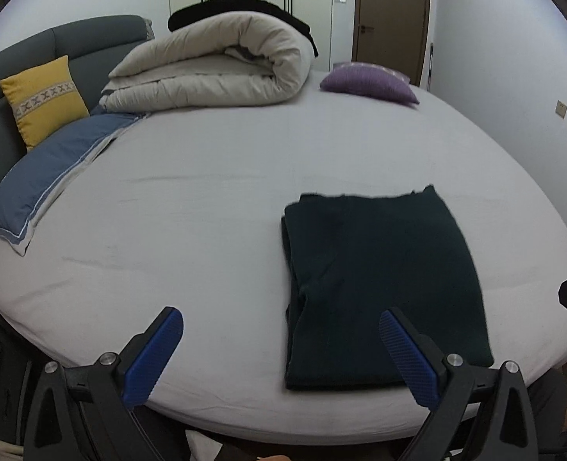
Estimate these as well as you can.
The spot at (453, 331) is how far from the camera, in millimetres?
186 mm.
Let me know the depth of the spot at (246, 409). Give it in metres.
0.172 m.
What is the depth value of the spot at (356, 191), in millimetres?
383 mm.
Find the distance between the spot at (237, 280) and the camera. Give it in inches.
10.6 in.
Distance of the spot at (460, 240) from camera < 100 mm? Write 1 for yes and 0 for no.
0
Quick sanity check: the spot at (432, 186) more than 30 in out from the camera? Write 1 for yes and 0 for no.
0
